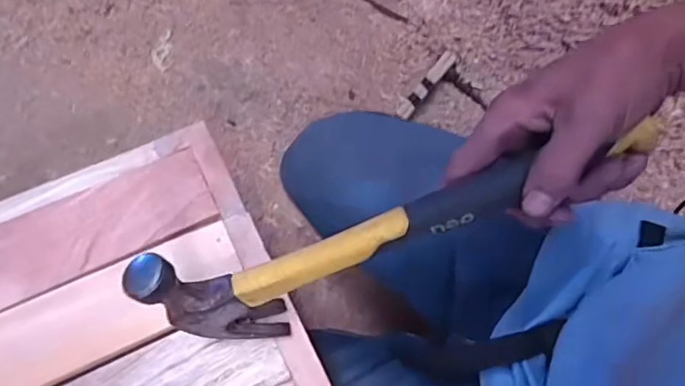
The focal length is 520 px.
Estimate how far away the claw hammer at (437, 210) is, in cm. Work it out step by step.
Edge pixels: (122, 291), (652, 149)
True span across the line of sight ≈ 37.2 cm
Apparent span = √((652 - 122)² + (291 - 149)²) = 549 px
Depth = focal length · true span / apparent span = 520 · 37.2 / 549 = 35.2 cm
